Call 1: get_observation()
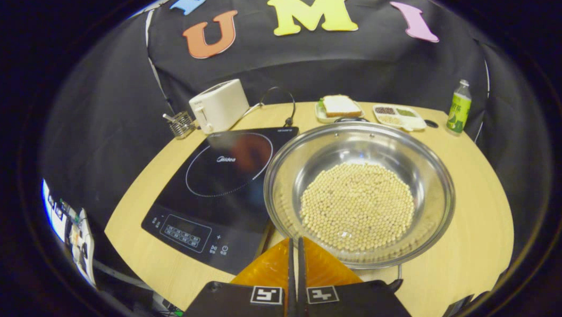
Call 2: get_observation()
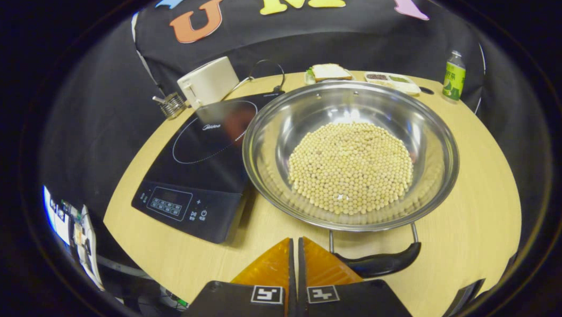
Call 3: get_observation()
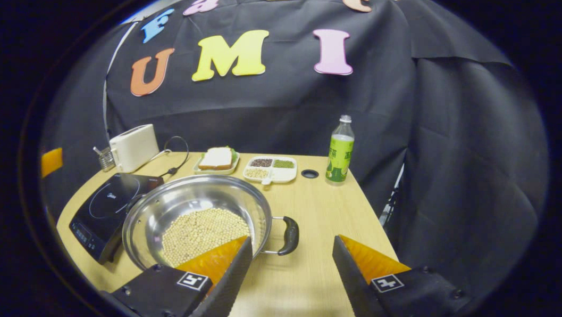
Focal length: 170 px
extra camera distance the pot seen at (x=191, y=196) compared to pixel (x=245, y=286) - 14.3 centimeters
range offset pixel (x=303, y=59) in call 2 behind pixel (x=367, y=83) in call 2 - 36.6 centimeters
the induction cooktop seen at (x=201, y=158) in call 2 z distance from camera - 25.9 centimeters
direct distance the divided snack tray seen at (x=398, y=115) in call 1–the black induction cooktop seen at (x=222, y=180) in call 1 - 52.3 centimeters
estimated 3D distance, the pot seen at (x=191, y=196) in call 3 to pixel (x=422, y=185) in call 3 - 81.9 centimeters
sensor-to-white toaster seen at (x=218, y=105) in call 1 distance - 48.3 centimeters
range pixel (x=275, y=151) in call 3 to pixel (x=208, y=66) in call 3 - 58.8 centimeters
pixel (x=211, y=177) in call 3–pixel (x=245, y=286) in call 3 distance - 25.2 centimeters
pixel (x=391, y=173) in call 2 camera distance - 19.5 centimeters
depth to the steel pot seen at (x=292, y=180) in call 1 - 27.9 centimeters
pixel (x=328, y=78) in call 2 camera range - 41.7 centimeters
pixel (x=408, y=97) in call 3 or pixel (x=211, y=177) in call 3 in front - Pixel (x=211, y=177) in call 3
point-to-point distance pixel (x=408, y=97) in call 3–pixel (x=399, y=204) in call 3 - 60.9 centimeters
